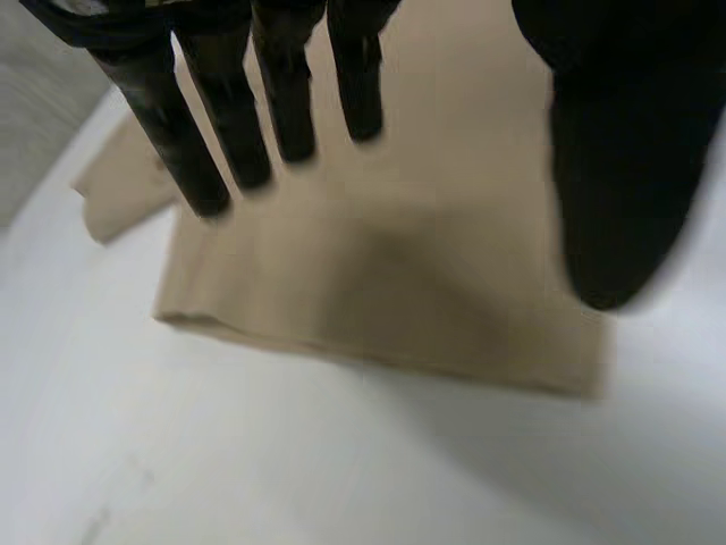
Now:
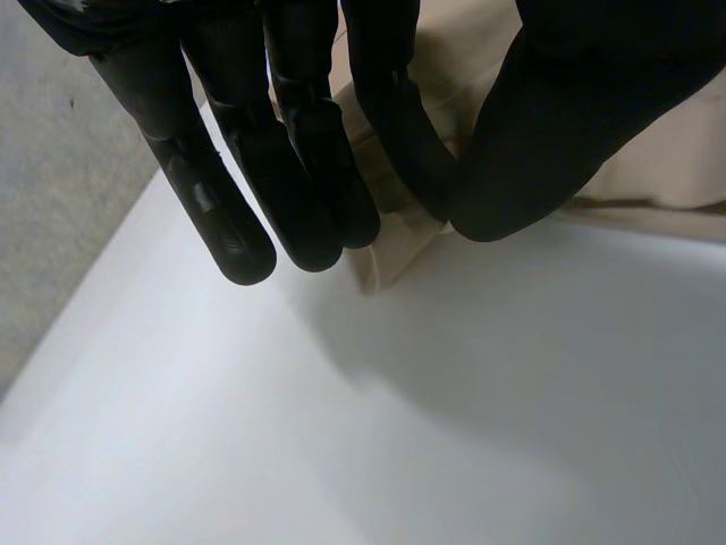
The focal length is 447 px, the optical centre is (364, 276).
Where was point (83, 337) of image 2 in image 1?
out of view
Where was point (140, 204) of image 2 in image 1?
out of view
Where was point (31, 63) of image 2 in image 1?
out of view
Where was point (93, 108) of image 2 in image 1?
out of view
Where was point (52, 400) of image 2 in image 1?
out of view
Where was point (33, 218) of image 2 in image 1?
out of view
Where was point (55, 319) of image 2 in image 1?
out of view
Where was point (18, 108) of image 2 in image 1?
out of view
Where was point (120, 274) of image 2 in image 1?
out of view
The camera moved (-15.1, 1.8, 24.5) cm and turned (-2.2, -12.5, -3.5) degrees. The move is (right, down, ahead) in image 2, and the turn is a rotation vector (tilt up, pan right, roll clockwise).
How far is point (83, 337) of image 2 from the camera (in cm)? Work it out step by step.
In image 1: out of view, so can't triangulate
Depth ≈ 43.0 cm
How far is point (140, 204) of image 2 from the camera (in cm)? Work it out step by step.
In image 1: out of view, so can't triangulate
Depth ≈ 49.3 cm
